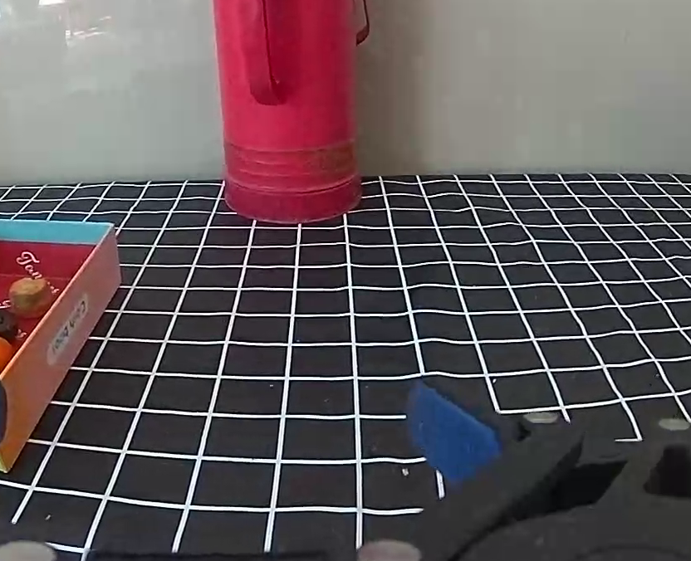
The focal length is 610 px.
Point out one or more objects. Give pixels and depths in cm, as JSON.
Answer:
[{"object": "tall red thermos flask", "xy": [291, 46], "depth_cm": 53.5}, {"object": "checked tablecloth", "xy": [473, 319], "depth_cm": 47.9}, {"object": "shallow cardboard box", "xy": [66, 336], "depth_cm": 39.8}]

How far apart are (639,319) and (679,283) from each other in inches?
3.60

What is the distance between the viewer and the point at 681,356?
0.431 meters

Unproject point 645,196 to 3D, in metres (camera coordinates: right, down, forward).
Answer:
(0.381, -0.095, 0.703)

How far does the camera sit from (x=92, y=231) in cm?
48.7

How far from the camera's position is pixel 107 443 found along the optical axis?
1.142 ft

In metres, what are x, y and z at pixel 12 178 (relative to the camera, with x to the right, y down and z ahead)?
(-0.439, -0.133, 0.727)

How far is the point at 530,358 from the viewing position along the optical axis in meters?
0.436

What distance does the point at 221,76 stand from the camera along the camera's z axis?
0.594m

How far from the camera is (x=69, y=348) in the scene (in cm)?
40.0

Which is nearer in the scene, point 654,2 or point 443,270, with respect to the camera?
point 443,270

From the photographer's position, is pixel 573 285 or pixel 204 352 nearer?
pixel 204 352

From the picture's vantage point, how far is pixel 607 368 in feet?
1.390

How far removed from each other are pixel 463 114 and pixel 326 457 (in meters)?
0.510

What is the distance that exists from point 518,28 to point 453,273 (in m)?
0.345

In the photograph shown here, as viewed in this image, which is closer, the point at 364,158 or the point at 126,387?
the point at 126,387

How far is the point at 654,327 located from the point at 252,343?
32.7 centimetres

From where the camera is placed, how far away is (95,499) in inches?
12.12
